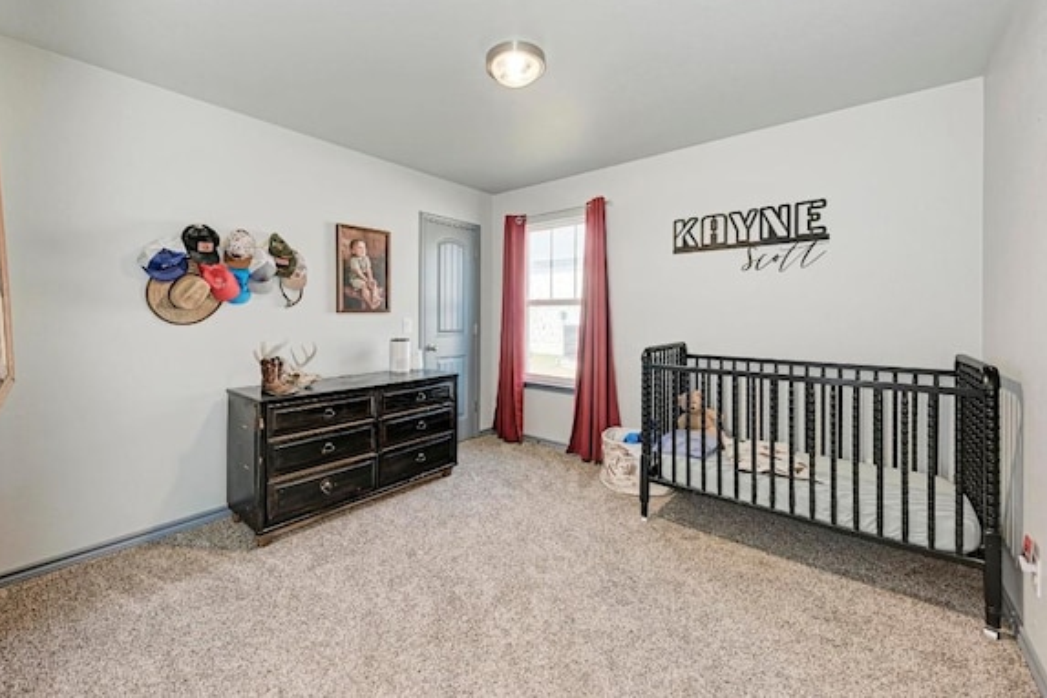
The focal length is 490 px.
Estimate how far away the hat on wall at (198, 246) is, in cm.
261.3
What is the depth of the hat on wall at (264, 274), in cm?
281.0
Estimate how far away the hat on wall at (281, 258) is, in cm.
294.9
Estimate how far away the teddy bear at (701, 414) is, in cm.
305.4
